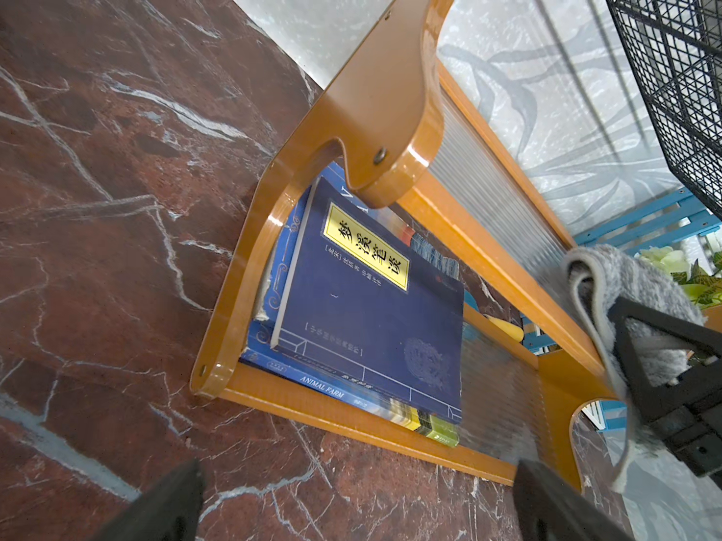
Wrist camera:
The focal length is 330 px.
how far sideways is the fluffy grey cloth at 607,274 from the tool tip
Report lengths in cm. Maybe 17.7 cm right.
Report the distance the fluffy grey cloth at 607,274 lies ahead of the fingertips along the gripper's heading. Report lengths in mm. 152 mm or so.
